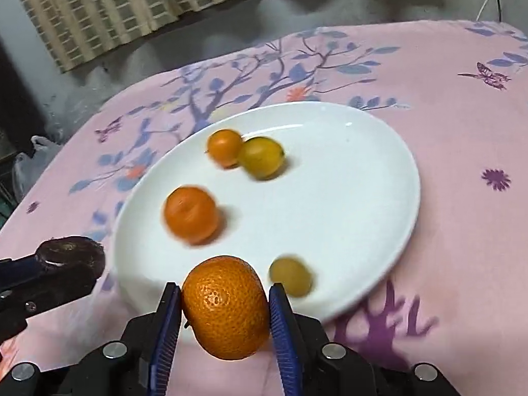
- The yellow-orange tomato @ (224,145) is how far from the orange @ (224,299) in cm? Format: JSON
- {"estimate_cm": 21.4}
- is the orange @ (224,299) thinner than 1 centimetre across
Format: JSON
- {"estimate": false}
